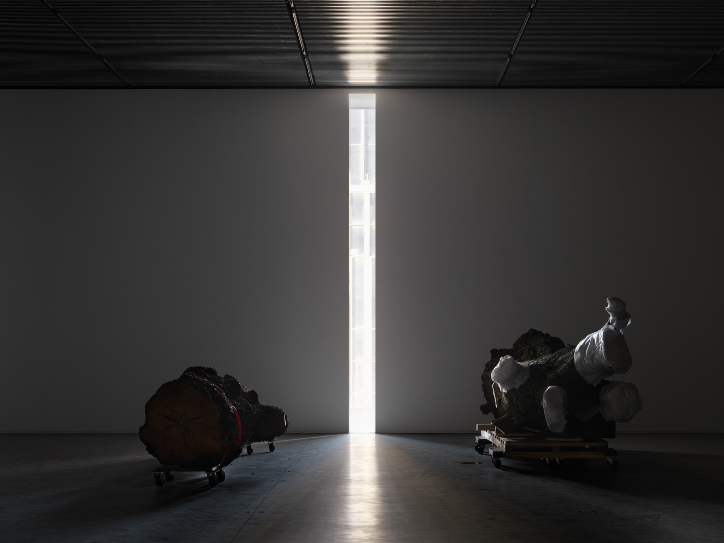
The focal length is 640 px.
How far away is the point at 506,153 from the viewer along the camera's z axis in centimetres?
856

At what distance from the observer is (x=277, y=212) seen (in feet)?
27.9

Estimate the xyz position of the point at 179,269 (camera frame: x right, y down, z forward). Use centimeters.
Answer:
(-242, -3, 845)

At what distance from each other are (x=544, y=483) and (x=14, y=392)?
6.72 meters

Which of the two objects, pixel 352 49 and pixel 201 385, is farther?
pixel 352 49

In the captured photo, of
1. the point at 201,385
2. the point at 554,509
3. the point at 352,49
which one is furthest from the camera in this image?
the point at 352,49

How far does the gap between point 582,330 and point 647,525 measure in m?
4.37

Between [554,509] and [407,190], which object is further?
[407,190]

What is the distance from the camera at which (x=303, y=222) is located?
8.48m

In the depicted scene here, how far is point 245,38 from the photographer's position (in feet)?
23.8

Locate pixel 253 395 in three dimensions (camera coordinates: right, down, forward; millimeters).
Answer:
(-1186, 1360, 6961)

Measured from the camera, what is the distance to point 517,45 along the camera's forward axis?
24.5 feet

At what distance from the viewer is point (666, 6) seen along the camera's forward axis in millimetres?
6594

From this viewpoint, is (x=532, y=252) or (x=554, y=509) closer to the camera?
(x=554, y=509)

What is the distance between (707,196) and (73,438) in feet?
28.7

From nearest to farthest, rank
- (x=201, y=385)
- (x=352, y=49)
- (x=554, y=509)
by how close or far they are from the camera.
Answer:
(x=554, y=509) < (x=201, y=385) < (x=352, y=49)

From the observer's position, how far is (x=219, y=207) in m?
8.52

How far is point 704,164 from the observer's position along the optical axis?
28.0 feet

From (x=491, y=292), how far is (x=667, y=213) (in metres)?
2.59

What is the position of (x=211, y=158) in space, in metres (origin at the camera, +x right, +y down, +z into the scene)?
(-2.02, -1.53, 8.58)

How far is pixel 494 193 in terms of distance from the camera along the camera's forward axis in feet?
27.9

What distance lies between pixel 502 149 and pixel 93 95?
5.59 metres

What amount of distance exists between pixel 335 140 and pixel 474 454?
441 cm
